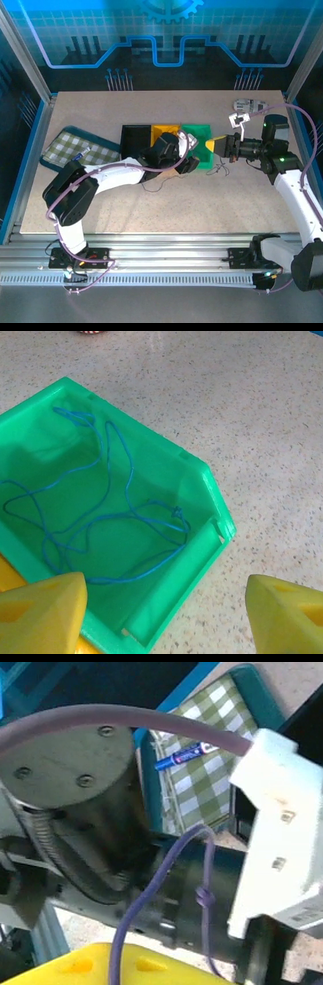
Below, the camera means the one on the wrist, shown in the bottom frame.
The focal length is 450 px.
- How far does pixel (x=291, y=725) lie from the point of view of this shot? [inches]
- Looks like 18.0 in.
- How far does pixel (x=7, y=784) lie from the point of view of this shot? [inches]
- Looks like 6.7 in.
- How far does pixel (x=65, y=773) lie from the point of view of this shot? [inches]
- Looks like 6.7 in.
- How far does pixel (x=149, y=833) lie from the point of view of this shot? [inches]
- Looks like 8.5 in.
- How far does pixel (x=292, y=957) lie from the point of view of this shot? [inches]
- Looks like 15.8 in.
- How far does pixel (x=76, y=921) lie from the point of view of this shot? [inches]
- Looks like 24.0 in.
